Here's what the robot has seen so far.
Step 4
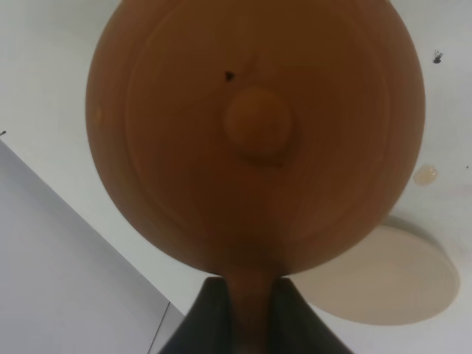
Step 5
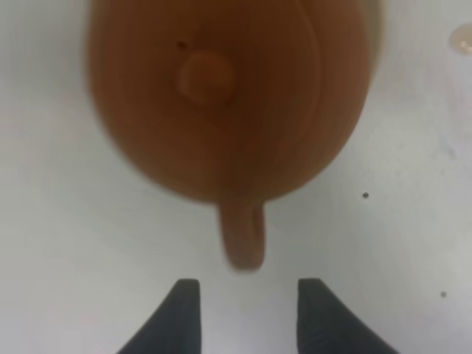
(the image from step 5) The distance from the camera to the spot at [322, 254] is eighteen centimetres.
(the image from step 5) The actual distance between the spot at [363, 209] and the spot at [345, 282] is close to four centimetres.
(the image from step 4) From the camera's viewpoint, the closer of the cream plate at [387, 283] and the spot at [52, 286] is the cream plate at [387, 283].
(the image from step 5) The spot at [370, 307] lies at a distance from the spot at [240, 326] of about six centimetres.
